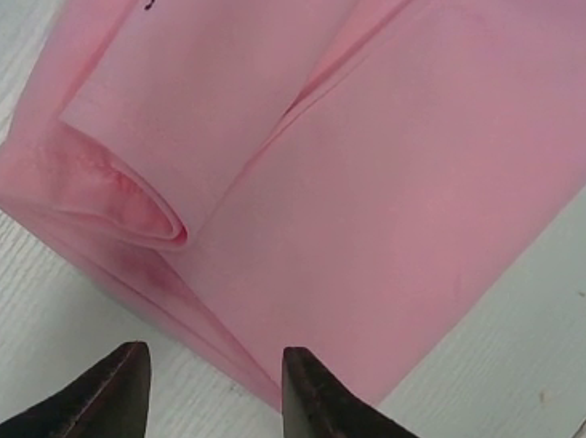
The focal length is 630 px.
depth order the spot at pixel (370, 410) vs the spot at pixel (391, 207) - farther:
the spot at pixel (391, 207)
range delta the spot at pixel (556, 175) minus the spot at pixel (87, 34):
5.2 cm
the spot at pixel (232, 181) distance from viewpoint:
22.7 cm
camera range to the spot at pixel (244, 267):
23.6 cm
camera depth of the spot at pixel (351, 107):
24.1 cm
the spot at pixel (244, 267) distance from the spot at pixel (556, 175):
13.3 cm
